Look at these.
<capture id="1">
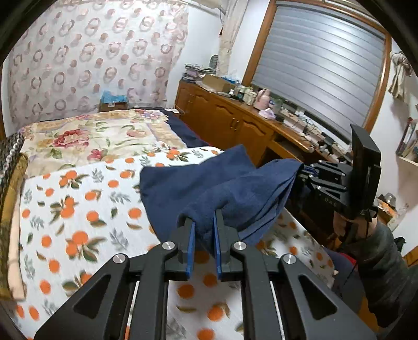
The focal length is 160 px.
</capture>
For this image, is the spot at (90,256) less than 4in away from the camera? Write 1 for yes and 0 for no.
0
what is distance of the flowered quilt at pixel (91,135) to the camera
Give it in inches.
29.6in
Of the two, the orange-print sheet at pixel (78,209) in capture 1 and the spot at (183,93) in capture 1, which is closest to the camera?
the orange-print sheet at pixel (78,209) in capture 1
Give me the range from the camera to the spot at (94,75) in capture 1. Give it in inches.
46.0in
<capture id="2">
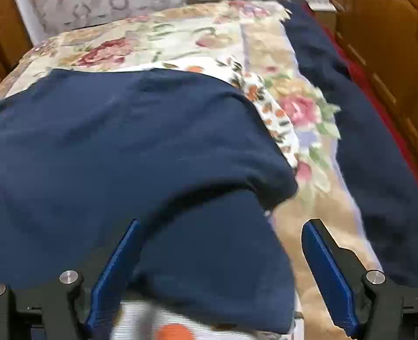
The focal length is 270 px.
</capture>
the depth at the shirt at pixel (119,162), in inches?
6.8in
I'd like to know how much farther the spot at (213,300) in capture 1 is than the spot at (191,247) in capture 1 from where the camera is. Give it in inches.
3.0in
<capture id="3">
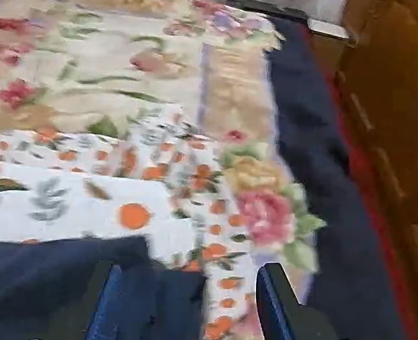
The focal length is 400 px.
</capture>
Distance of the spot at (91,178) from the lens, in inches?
10.3in
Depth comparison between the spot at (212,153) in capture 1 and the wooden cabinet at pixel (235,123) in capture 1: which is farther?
the wooden cabinet at pixel (235,123) in capture 1
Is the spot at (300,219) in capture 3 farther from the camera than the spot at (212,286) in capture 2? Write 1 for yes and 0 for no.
1
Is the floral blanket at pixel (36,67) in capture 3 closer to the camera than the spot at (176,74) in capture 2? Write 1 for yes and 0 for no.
0
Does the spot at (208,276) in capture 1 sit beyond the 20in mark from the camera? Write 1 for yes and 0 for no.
0
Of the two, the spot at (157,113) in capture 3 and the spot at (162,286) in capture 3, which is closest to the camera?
the spot at (162,286) in capture 3
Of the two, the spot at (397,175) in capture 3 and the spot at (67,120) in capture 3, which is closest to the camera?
the spot at (67,120) in capture 3
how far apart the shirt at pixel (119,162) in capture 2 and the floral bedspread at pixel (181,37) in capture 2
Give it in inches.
33.7in
